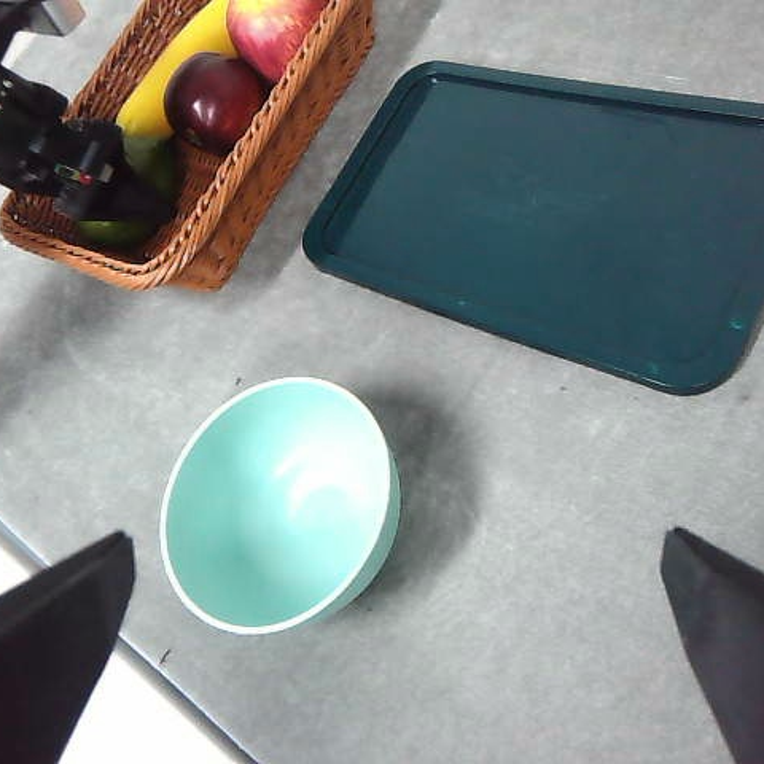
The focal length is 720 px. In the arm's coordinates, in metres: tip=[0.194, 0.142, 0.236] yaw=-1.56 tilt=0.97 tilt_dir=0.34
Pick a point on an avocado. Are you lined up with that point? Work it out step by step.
Avocado: pixel (115, 234)
Going straight down, the gripper lands at: (617, 695)
Error right in the picture ≈ -0.281 m
Error up in the picture ≈ 0.290 m
Picture right, in the arm's axes = (cos(yaw), sin(yaw)) = (cos(-1.56), sin(-1.56)) = (0.011, -1.000)
Picture up, in the arm's axes = (-sin(yaw), cos(yaw)) = (1.000, 0.011)
Move = error right * picture right + error up * picture up = -0.281 * (0.011, -1.000) + 0.290 * (1.000, 0.011) = (0.287, 0.284) m
Target = tip + move = (0.194, 0.142) + (0.287, 0.284) = (0.481, 0.426) m
Length of the move = sqrt(0.287^2 + 0.284^2) = 0.404 m
Lined up (within 0.02 m)? 0.404 >= 0.02, so no
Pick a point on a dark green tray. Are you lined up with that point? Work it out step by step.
Dark green tray: pixel (578, 225)
Going straight down, the gripper lands at: (617, 695)
Error right in the picture ≈ 0.014 m (measured parallel to the ground, though from here the point appears left of the landing spot)
Error up in the picture ≈ 0.231 m
Picture right, in the arm's axes = (cos(yaw), sin(yaw)) = (cos(-1.56), sin(-1.56)) = (0.011, -1.000)
Picture up, in the arm's axes = (-sin(yaw), cos(yaw)) = (1.000, 0.011)
Move = error right * picture right + error up * picture up = 0.014 * (0.011, -1.000) + 0.231 * (1.000, 0.011) = (0.231, -0.011) m
Target = tip + move = (0.194, 0.142) + (0.231, -0.011) = (0.425, 0.131) m
Length of the move = sqrt(0.231^2 + (-0.011)^2) = 0.231 m
Lined up (within 0.02 m)? 0.231 >= 0.02, so no
